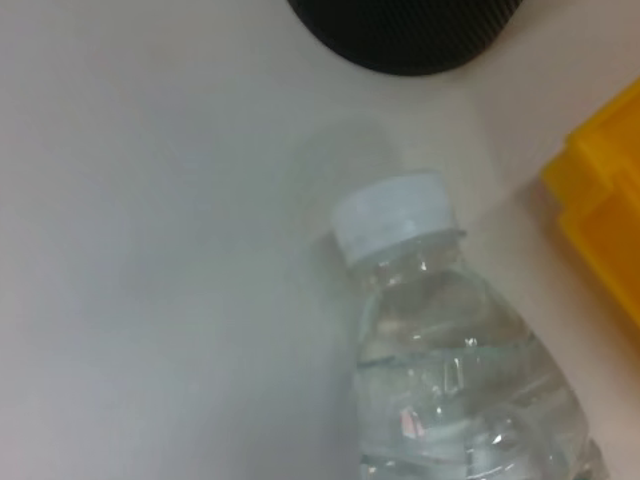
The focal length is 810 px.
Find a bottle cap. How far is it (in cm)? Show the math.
Position in the image: (408, 206)
Edge pixels: (336, 233), (447, 195)
Apparent size = sqrt((447 - 336)^2 + (233 - 195)^2) = 117 px
True size: about 3.0 cm
Distance = focal length * true size / apparent size = 810 * 3.0 / 117 = 20.8 cm
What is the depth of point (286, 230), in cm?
24.0
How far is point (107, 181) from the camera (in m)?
0.234
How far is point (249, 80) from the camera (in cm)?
24.6
